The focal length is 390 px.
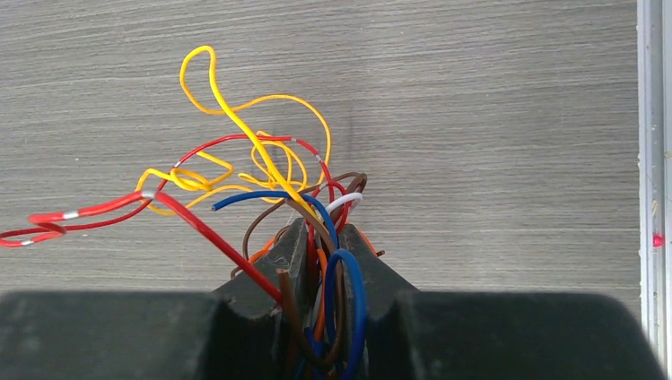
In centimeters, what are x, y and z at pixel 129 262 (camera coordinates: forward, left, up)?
(31.4, 16.9, -5.9)

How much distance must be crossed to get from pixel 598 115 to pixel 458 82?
94 mm

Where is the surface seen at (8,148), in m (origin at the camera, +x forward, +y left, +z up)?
(0.333, 0.288, 0.037)

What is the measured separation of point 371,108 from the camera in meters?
0.283

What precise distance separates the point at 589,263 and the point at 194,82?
0.316 m

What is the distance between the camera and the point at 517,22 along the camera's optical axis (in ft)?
0.875

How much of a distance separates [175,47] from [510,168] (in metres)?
0.272

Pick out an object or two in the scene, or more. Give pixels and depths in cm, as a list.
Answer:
- metal rail (658, 149): 25.1 cm

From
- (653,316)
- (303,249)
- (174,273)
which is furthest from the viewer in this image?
(174,273)

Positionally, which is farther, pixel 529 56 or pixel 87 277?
pixel 87 277

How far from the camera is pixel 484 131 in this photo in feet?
0.887

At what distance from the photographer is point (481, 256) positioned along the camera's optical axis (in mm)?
270

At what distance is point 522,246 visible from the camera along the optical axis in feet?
0.873

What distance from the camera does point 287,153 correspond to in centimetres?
28.9

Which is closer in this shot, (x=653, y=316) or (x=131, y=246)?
(x=653, y=316)

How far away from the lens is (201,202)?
1.017 feet

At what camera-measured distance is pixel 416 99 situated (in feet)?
0.911

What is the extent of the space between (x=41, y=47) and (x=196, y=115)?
0.159m
